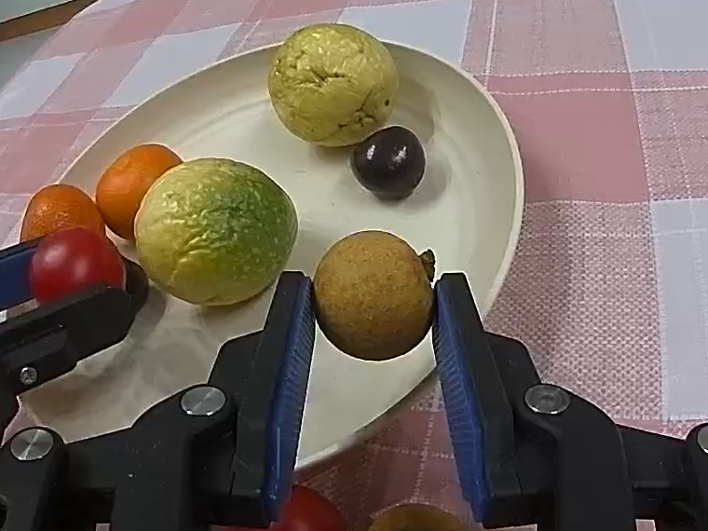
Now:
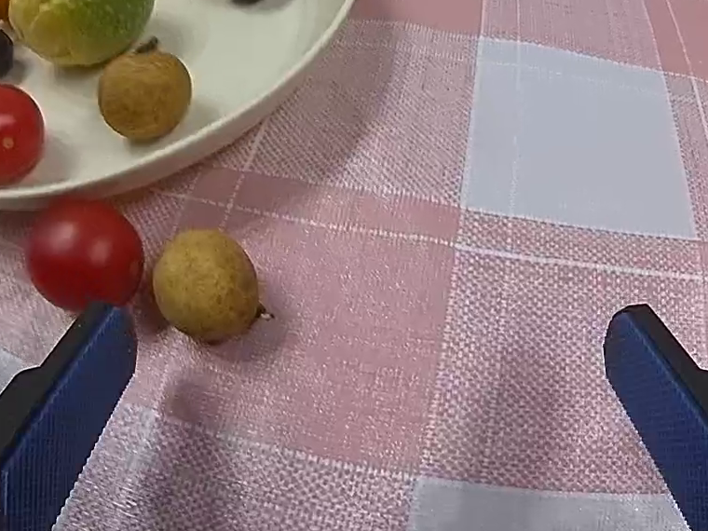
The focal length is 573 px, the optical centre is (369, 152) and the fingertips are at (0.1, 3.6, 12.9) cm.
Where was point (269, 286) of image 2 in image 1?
out of view
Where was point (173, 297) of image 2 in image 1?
out of view
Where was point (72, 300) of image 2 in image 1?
out of view
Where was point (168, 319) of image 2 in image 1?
out of view
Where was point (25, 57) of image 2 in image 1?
[167, 297]
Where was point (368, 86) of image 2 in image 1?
[547, 289]
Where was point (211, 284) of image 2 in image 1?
out of view
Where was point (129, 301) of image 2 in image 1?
out of view
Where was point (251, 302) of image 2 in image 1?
out of view
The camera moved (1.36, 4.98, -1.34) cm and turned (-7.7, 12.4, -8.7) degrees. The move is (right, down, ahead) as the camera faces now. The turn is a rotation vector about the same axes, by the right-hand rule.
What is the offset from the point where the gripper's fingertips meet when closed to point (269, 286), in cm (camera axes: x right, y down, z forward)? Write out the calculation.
Same point in image 1: out of view, so can't triangulate
Depth by eye: about 15.5 cm
Right of the camera = (x - centre x) * depth / focal length = (269 - 369) * 15.5 / 573 = -2.7 cm
Down from the camera = (y - centre y) * depth / focal length = (286 - 152) * 15.5 / 573 = 3.6 cm
From the fingertips = (right, down, depth) - fingertips = (-2.7, 3.6, 15.5) - (0.1, 3.6, 12.9) = (-2.8, 0.0, 2.6) cm
Would the fingertips close on that exact spot? no
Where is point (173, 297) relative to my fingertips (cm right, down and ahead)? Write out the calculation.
Same point in image 1: out of view, so can't triangulate
Depth by eye: about 12.8 cm
Right of the camera: about -4.7 cm
Down from the camera: about 3.5 cm
From the fingertips = (right, down, depth) - fingertips = (-4.7, 3.5, 12.8) - (0.1, 3.6, 12.9) = (-4.8, -0.1, -0.1) cm
Would the fingertips close on that exact spot? maybe
